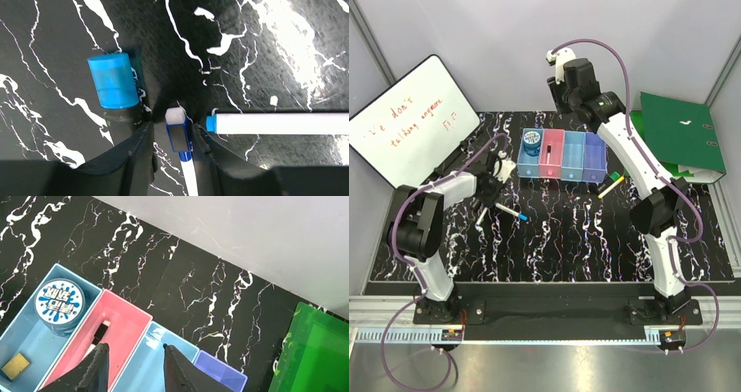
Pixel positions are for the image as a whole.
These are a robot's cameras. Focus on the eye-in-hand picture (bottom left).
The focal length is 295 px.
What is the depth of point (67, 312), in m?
0.37
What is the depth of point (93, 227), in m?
0.49
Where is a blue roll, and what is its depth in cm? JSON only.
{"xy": [60, 300], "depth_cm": 37.2}
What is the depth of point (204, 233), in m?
0.46
